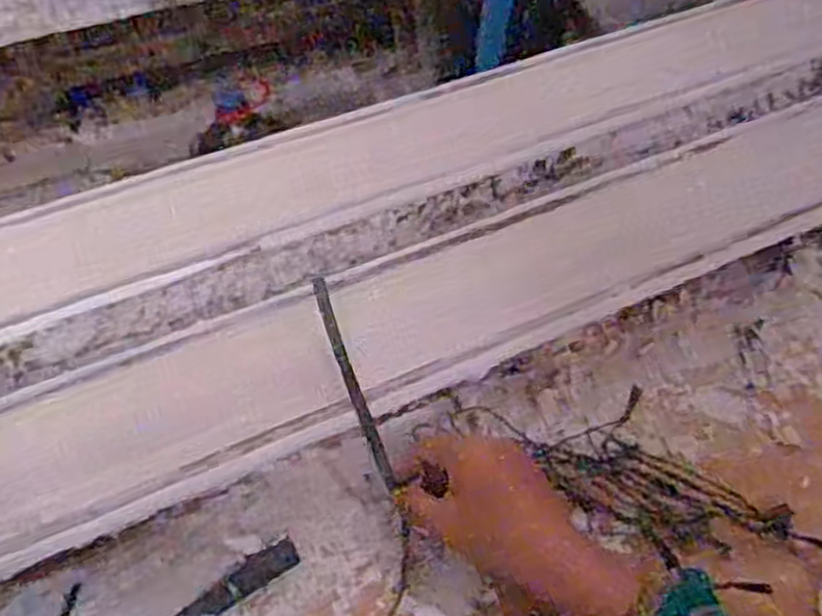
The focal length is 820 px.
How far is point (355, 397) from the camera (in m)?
0.516
